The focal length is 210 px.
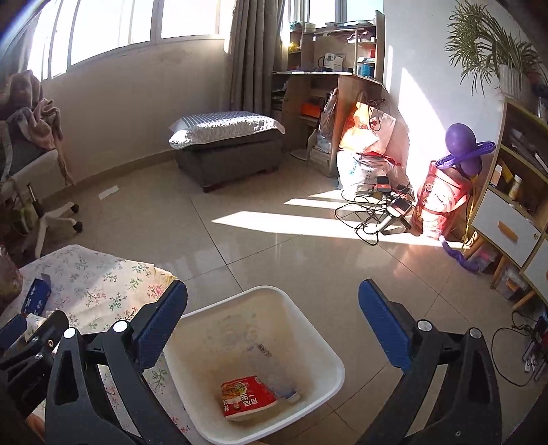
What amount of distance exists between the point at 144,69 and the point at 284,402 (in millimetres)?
2012

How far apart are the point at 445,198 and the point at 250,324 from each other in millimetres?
956

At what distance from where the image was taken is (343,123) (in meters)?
1.146

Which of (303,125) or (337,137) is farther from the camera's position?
(303,125)

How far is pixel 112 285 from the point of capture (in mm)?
309

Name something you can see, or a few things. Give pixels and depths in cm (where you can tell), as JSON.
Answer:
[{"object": "red packet", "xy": [248, 397], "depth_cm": 31.5}, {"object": "clear plastic bottle", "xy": [274, 373]}]

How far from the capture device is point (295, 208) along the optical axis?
102.6cm

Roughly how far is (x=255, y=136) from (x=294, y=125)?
689 mm

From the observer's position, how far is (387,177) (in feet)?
3.505

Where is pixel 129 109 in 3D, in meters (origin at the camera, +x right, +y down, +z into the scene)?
(-1.133, -0.894, 1.183)

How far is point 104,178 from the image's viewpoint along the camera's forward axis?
130.8 centimetres

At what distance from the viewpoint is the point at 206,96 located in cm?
147.6

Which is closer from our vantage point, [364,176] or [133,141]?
[364,176]

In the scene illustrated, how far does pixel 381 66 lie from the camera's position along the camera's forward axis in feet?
3.056

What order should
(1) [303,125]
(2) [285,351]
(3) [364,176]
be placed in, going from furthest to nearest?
(1) [303,125]
(3) [364,176]
(2) [285,351]

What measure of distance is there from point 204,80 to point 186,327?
179.4 centimetres

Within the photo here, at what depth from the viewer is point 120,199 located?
1090 millimetres

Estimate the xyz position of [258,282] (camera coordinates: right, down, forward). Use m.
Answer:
(-0.050, 0.191, 0.672)
